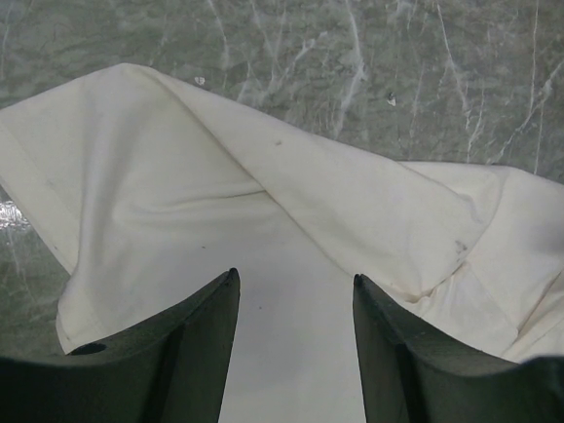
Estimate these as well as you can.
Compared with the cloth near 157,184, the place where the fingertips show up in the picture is lower.
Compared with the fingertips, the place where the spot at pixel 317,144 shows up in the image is higher.
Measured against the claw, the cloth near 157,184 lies left.
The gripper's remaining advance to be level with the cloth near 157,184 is 4.8 inches.
